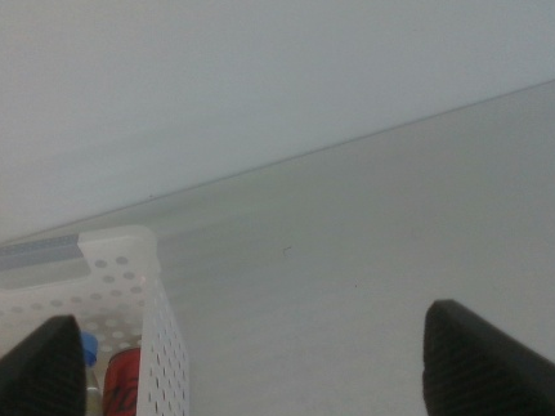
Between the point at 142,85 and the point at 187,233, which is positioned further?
the point at 187,233

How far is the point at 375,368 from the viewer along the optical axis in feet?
1.512

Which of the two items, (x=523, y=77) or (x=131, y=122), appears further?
(x=523, y=77)

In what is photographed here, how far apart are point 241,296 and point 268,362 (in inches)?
2.96

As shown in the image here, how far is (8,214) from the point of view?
588 millimetres

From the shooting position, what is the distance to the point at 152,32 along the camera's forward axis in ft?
1.627

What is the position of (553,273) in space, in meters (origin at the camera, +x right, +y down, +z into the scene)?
(0.225, 0.054, 0.497)

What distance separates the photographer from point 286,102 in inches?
22.74

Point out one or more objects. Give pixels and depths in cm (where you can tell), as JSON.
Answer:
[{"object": "grey tag", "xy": [30, 256], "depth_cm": 38.4}, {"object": "red can", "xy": [122, 379], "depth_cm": 43.6}, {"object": "blue cap", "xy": [88, 350]}]

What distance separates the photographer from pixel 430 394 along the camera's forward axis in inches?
4.63

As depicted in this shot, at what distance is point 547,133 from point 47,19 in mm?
490

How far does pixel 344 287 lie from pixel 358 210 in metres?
0.096

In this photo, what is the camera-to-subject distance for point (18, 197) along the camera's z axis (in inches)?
22.69

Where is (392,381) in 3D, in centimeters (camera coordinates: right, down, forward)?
(8.6, 13.1, 45.1)

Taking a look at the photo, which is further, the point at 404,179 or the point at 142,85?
the point at 404,179

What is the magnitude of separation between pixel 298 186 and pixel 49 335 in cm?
53.0

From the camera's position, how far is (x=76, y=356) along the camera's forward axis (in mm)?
109

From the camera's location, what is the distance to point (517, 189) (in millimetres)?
569
